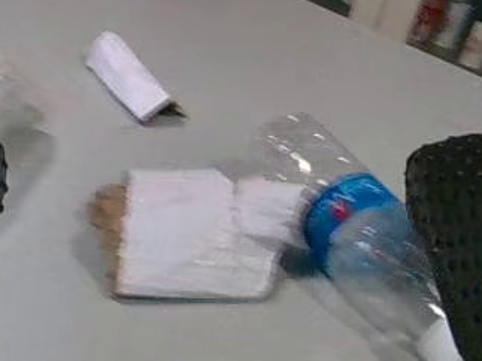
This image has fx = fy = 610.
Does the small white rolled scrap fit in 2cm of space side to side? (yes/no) No.
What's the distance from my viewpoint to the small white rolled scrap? 42.5cm.
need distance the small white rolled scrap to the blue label 21.1cm.
